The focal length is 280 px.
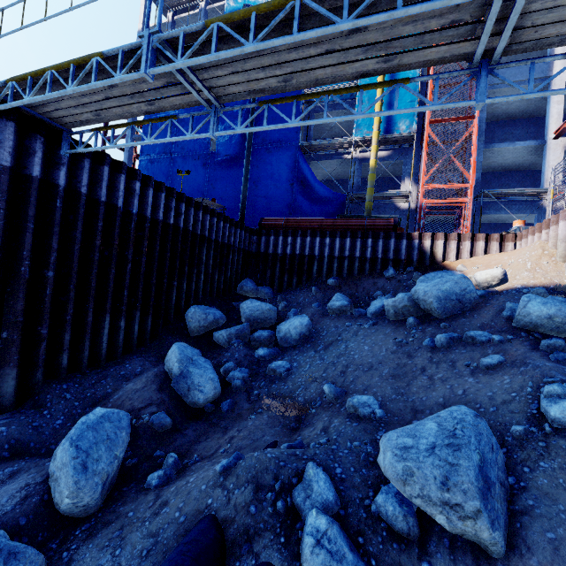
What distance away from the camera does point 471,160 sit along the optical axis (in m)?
16.5

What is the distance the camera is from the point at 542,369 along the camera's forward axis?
4.44m

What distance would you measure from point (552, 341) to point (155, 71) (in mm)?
7607

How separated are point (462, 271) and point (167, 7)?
37.4 meters

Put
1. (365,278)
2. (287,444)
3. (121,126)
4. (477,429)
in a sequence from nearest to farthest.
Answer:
(477,429)
(287,444)
(121,126)
(365,278)

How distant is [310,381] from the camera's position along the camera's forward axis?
23.3 ft

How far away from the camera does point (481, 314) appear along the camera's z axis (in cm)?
719

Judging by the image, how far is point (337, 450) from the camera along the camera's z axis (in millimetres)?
4277

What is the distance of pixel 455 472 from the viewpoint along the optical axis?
2758 millimetres

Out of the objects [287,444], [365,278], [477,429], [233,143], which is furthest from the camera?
[233,143]

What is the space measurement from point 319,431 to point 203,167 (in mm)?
24142

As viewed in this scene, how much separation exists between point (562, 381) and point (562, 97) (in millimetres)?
22620

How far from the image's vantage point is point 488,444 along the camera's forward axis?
3.16 m

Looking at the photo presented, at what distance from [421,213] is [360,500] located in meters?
19.2

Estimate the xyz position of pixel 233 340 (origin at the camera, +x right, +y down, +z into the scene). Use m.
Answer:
(-1.66, 1.93, 9.58)

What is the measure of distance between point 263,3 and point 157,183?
23.7 feet

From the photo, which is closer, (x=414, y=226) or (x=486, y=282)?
(x=486, y=282)

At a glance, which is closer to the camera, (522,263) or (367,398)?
(367,398)

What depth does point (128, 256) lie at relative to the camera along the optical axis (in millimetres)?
8258

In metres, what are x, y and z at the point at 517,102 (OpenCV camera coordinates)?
(16.46, -12.68, 19.84)

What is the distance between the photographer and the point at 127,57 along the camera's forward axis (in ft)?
13.3

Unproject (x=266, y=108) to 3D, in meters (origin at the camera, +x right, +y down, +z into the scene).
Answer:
(-0.27, -2.86, 4.64)

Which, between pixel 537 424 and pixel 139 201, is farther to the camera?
pixel 139 201
